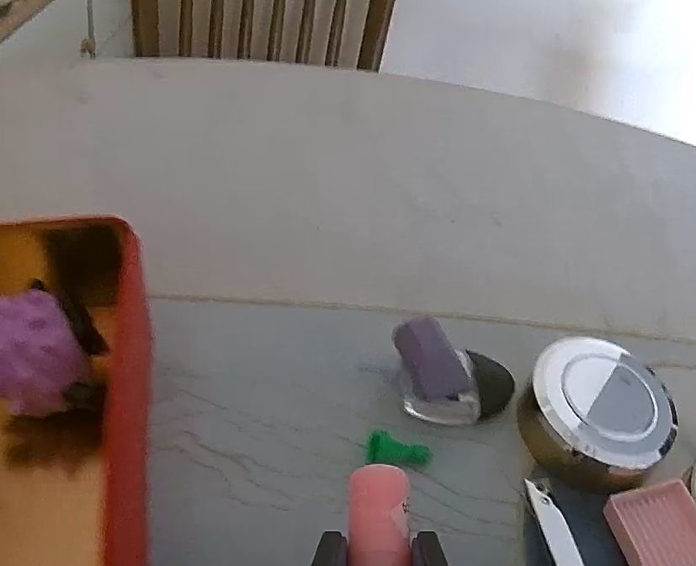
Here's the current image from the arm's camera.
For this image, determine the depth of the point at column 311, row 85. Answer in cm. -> 51.6
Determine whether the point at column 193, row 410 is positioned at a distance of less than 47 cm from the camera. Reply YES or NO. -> YES
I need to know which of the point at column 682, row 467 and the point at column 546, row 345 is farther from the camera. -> point at column 546, row 345
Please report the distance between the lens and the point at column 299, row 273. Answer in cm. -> 33.8
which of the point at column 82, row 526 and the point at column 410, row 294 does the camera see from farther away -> point at column 410, row 294
